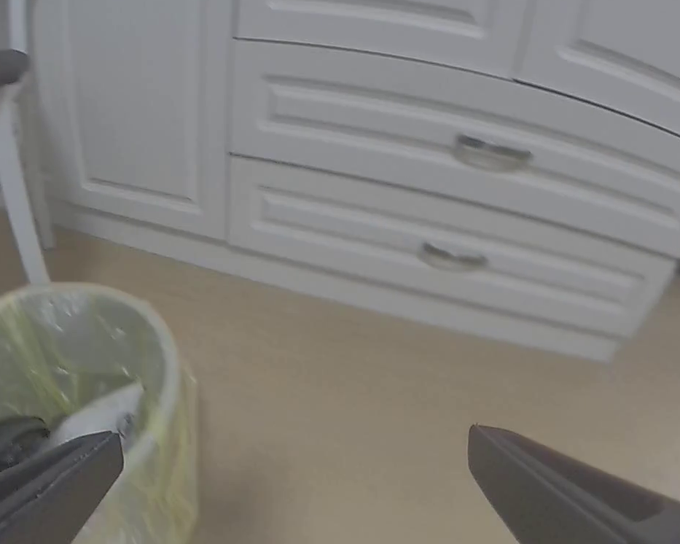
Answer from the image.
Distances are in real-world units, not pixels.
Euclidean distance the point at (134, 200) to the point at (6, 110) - 40.6 cm
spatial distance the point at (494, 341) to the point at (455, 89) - 46.8 cm
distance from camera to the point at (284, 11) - 45.2 cm
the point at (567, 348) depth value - 69.6 cm
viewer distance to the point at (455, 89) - 47.4 cm
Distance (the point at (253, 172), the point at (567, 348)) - 67.7 cm
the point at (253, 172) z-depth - 60.2 cm
